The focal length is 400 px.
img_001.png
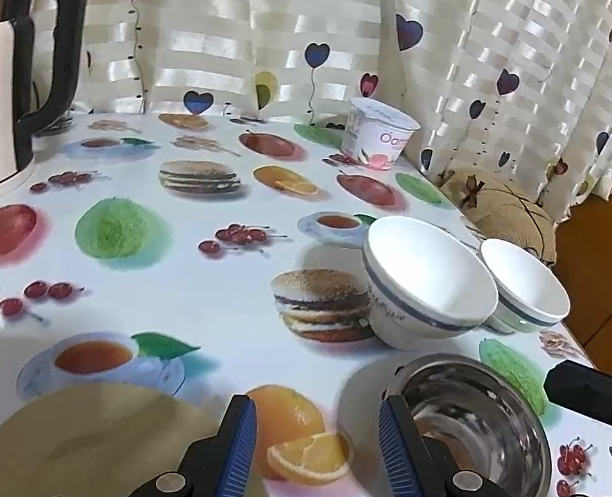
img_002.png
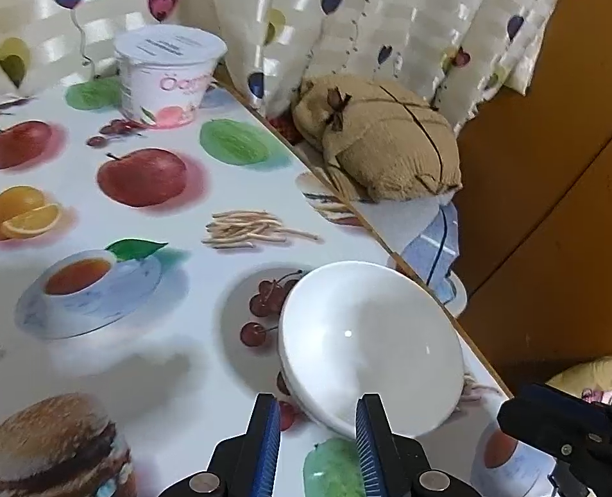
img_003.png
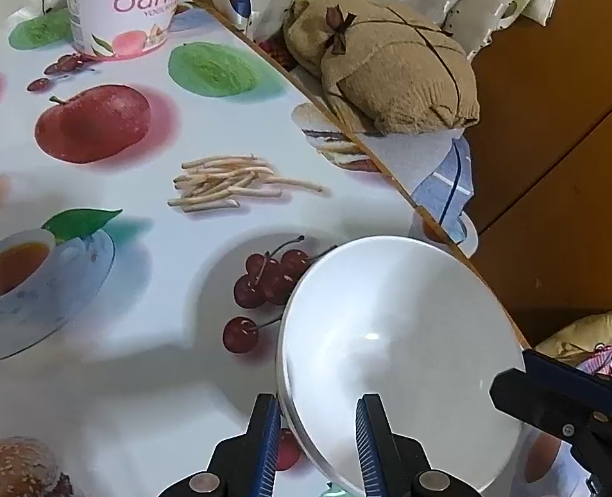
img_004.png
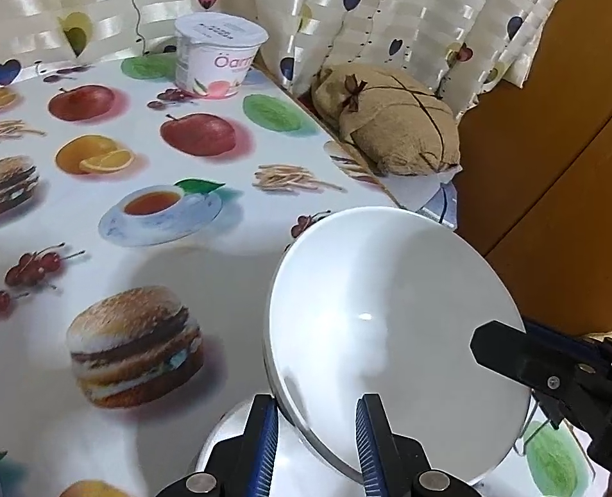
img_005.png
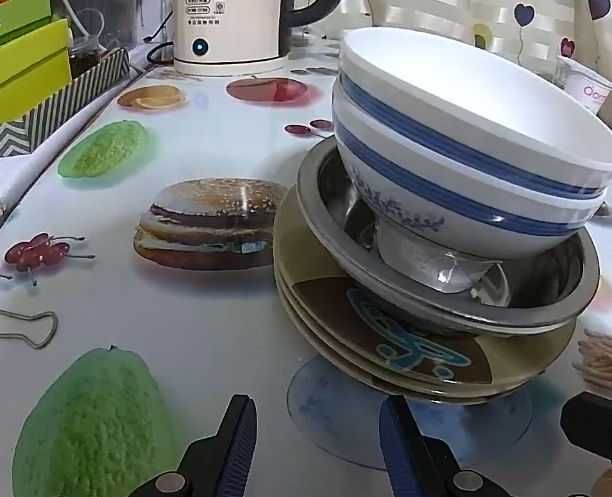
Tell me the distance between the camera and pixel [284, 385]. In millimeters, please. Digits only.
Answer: 150
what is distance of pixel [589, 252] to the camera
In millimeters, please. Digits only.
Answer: 134
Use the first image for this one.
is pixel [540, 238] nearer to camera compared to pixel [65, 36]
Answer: no
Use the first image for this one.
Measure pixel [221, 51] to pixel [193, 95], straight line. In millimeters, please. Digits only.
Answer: 84
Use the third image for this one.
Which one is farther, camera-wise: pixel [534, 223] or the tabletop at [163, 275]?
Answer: pixel [534, 223]
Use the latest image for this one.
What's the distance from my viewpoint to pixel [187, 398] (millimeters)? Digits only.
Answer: 142
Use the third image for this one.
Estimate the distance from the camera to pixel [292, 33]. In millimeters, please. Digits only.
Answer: 512
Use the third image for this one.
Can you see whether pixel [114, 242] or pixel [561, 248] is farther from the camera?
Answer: pixel [561, 248]
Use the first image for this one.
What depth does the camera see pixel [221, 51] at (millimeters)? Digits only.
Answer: 515
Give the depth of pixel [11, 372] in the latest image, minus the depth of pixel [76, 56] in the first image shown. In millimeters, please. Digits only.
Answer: -146
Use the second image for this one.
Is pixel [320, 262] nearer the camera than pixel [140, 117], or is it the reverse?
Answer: pixel [320, 262]
